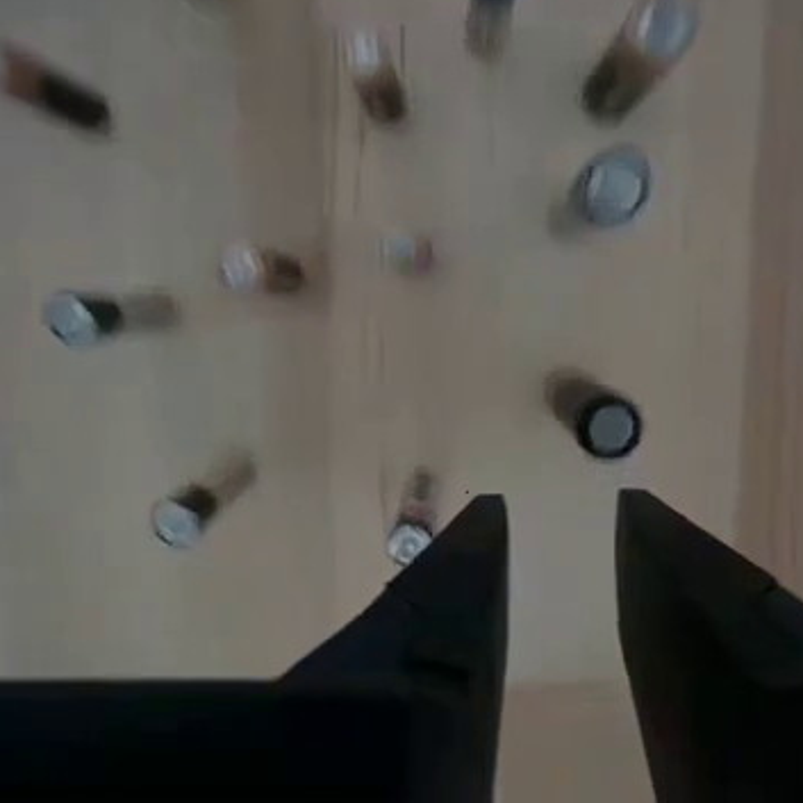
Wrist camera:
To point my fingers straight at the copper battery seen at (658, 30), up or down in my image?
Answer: up
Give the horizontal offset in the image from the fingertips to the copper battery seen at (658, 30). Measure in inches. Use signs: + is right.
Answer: 1
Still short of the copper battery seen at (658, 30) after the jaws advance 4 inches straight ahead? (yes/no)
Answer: No
